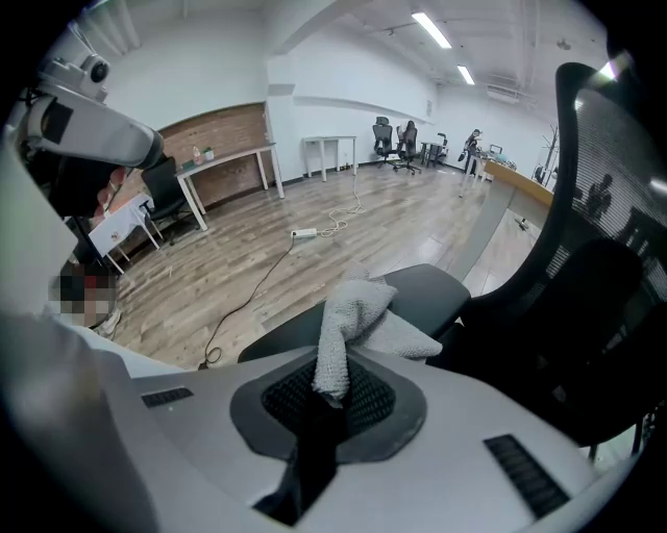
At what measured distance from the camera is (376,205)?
1775mm

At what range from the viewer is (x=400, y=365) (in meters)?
0.07

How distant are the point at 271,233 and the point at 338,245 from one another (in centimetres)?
68.0

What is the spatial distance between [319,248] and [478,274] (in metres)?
1.27

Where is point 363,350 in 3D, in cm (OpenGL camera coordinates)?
(1.7, -5.3, -9.5)

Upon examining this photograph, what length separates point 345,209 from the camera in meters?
1.71

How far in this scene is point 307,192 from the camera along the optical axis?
2.19 metres

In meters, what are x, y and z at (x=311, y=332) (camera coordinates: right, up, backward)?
(-0.021, -0.052, -0.121)

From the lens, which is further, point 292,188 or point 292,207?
point 292,188

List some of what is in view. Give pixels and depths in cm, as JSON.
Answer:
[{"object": "bunched cloth", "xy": [351, 318], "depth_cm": 10.9}]

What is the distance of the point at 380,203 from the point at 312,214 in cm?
85.8

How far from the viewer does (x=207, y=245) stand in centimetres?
137.2

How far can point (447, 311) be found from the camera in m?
0.13

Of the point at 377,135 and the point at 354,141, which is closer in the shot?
the point at 354,141

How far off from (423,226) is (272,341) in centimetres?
168.0

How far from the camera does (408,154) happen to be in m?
2.77

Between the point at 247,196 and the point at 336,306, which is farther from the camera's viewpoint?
the point at 247,196

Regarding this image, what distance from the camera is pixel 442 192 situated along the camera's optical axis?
2.25 m
